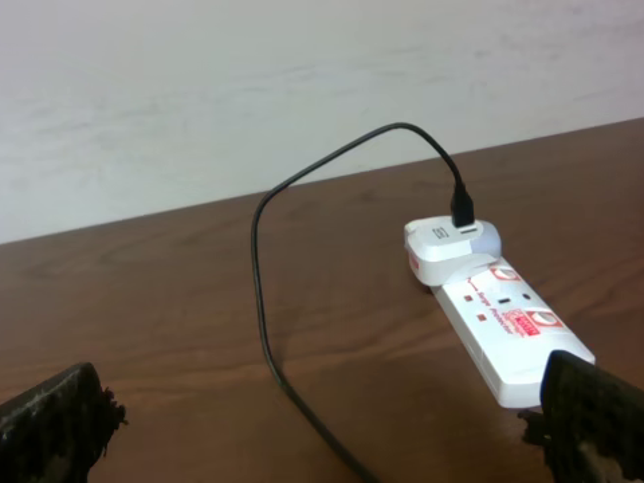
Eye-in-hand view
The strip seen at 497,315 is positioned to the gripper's right.
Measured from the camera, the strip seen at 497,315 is thirty-one centimetres away.
